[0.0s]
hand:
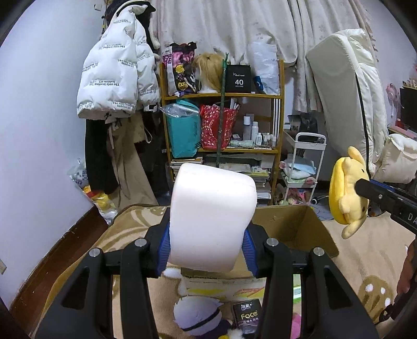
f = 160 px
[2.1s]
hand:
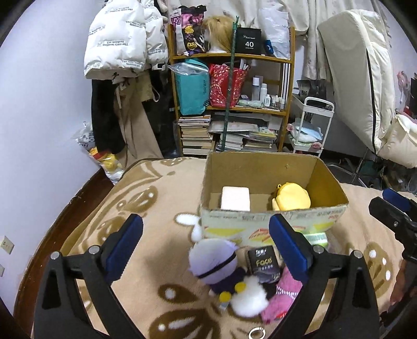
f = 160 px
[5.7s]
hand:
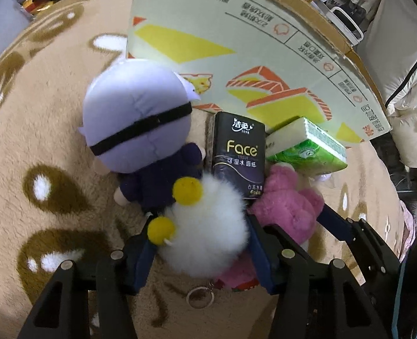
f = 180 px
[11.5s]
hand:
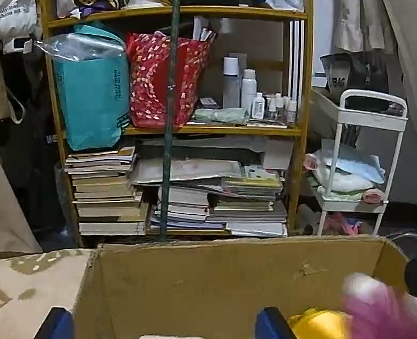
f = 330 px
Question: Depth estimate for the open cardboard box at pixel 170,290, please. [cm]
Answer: 24.2cm

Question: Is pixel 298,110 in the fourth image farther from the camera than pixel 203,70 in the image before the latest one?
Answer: yes

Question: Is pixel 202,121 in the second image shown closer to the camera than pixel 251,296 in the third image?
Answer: no

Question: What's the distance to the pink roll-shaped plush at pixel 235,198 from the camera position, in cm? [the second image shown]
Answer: 27.8cm

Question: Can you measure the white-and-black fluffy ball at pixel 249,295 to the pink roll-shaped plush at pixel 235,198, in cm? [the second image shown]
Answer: 16.5cm

